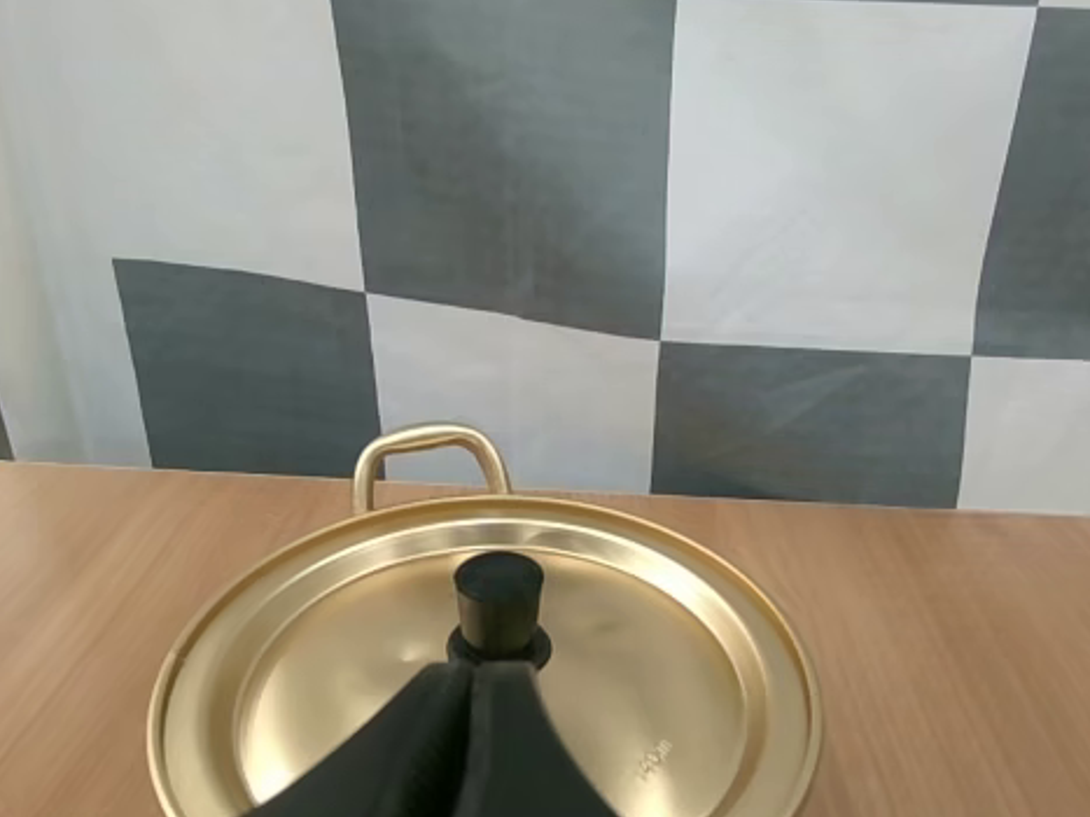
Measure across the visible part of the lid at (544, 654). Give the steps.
Physical size ≈ 17.1 cm
Endpoints: (193, 623), (814, 679)
Size in pixels = √((814 − 193)² + (679 − 623)²) = 624 px
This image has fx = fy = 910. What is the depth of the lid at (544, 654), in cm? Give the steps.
Depth = focal length × physical size / size in pixels = 910 × 17.1 / 624 = 24.9 cm
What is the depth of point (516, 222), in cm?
44.3
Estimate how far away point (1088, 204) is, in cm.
42.4
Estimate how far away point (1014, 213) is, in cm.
42.7
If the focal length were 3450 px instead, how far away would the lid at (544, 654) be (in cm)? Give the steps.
Depth = focal length × physical size / size in pixels = 3450 × 17.1 / 624 = 94.5 cm
